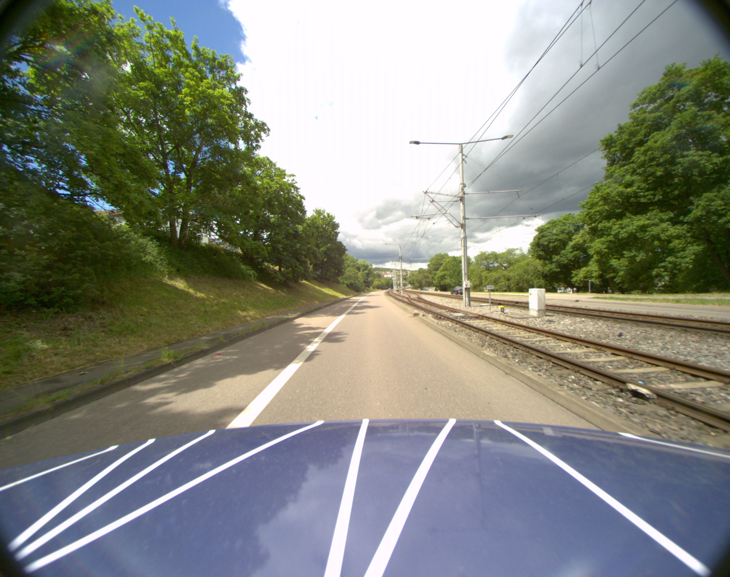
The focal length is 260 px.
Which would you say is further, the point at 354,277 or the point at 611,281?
the point at 354,277

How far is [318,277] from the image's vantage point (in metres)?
51.9

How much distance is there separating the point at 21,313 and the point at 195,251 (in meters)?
11.6

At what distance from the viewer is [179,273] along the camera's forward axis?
14.0 m

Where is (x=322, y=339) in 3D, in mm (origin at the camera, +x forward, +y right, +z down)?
(8695, -1485, 1616)

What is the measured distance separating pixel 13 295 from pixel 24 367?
1.83 metres

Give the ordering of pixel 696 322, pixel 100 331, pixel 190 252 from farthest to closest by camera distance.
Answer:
pixel 190 252 → pixel 696 322 → pixel 100 331

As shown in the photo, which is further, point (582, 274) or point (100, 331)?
point (582, 274)

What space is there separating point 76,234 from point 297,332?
6.63 metres

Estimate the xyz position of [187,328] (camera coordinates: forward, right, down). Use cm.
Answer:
(876, -612, 128)

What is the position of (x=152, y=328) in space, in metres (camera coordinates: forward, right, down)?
(7.75, -6.48, 1.13)

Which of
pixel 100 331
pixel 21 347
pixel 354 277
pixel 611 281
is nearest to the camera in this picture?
pixel 21 347

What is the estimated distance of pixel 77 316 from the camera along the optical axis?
22.4ft

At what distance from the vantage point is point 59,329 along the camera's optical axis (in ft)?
20.4

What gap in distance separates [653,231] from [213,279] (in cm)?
3159

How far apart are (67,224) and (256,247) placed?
11611 millimetres

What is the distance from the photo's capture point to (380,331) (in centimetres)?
1003

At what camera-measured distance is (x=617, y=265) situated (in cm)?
4336

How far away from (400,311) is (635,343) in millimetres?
12013

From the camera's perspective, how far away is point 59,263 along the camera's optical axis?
6.40 meters

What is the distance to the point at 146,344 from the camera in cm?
696

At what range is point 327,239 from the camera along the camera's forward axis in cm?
5218

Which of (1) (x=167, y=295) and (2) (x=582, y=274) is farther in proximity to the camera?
(2) (x=582, y=274)
